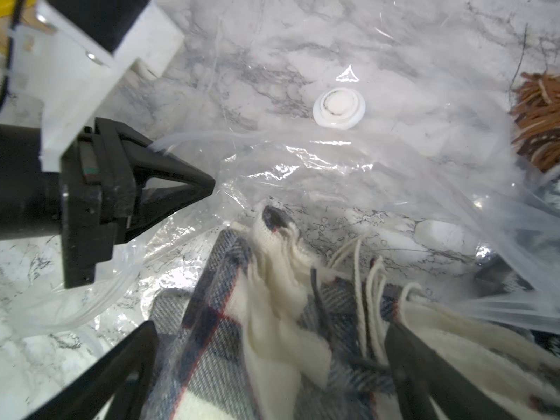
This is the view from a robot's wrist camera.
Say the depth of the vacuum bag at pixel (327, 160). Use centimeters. approximately 26 cm
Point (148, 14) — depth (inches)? approximately 4 in
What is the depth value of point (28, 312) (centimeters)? approximately 22 cm
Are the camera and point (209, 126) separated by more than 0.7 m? no
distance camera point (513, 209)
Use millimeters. approximately 239 mm
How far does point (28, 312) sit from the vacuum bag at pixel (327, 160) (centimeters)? approximately 33 cm
